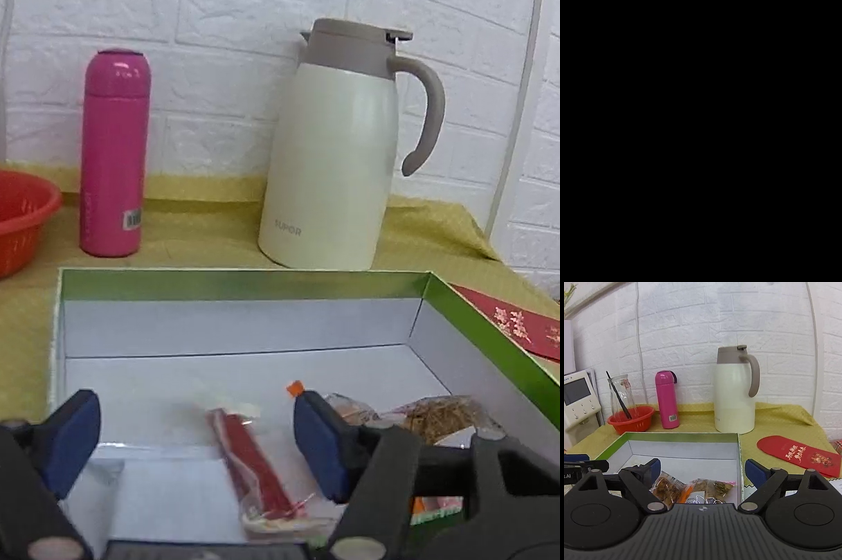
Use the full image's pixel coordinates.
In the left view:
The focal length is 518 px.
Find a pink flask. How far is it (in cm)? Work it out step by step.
Location: (115, 153)
Edge pixels: (80, 151), (146, 155)
Apparent span = √((146 - 80)² + (155 - 151)²) = 66 px
Real span ≈ 6.3 cm
Depth = focal length · real span / apparent span = 518 · 6.3 / 66 = 49.4 cm
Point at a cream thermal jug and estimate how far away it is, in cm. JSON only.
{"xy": [333, 153], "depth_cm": 47.0}
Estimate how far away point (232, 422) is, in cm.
29.5
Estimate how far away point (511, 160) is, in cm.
63.1
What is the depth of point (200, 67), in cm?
51.8
